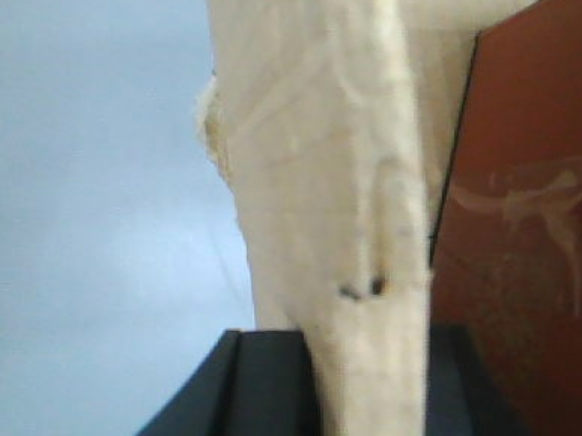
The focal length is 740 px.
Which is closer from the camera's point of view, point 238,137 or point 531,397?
point 238,137

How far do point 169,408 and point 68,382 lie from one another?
102.3 cm

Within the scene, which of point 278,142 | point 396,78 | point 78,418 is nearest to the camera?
point 396,78

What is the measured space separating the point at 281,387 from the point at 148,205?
3.259ft

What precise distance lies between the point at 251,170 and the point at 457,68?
0.504 feet

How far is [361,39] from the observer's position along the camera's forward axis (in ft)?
0.271

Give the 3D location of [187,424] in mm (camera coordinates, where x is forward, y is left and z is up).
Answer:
(88, 12, -24)

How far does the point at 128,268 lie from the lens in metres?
1.064

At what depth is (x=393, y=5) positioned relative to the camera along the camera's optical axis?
8.1 cm

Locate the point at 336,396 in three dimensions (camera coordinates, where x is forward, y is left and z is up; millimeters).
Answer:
(89, -5, -21)

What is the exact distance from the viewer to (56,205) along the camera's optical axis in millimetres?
1070

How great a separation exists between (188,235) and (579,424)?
90.5 centimetres

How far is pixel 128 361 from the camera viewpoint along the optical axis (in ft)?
3.470

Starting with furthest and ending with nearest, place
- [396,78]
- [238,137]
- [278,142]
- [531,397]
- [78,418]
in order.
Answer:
1. [78,418]
2. [531,397]
3. [238,137]
4. [278,142]
5. [396,78]

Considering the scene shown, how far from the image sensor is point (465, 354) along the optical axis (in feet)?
0.324

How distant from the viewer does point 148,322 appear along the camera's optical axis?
3.484 feet

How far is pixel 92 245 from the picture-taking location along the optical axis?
1065mm

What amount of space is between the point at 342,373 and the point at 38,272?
103.9 cm

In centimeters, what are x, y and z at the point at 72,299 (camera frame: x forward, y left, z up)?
(105.9, 30.0, -11.2)

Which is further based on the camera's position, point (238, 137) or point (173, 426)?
point (238, 137)

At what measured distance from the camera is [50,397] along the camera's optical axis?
41.44 inches

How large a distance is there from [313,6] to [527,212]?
16.7cm

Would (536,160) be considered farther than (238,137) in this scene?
Yes
